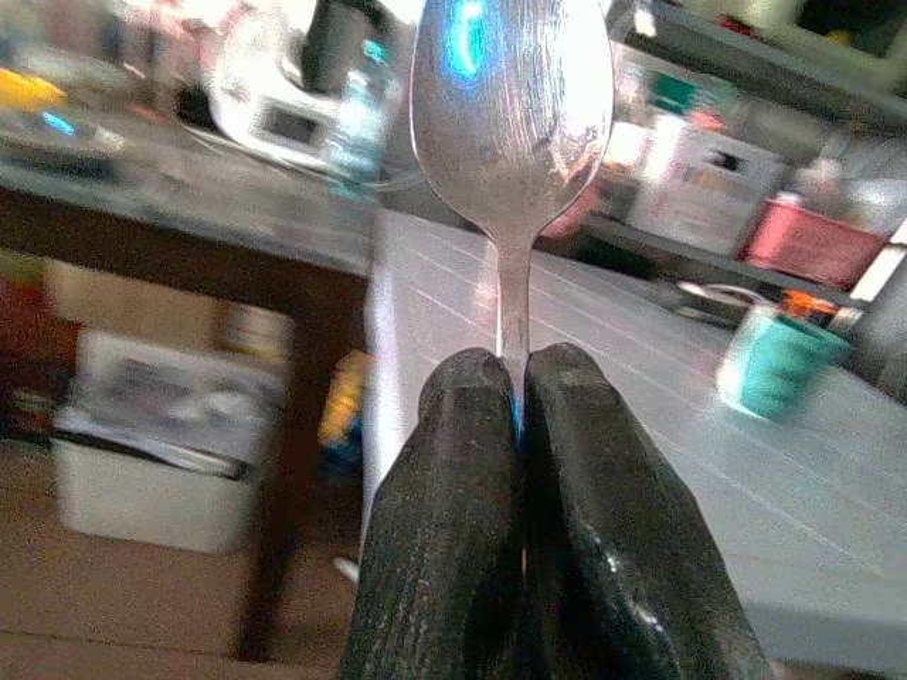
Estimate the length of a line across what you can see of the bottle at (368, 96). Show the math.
Physical size ≈ 19.9 cm
Endpoints: (346, 178), (382, 46)
Apparent size = √((382 - 346)² + (178 - 46)²) = 137 px
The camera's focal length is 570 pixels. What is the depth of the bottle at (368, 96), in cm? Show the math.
Depth = focal length · physical size / apparent size = 570 · 19.9 / 137 = 82.8 cm
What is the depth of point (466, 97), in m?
0.115
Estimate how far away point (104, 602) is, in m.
0.922
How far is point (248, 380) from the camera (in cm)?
112.9
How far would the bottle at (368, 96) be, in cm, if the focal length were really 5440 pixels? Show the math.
Depth = focal length · physical size / apparent size = 5440 · 19.9 / 137 = 790.2 cm
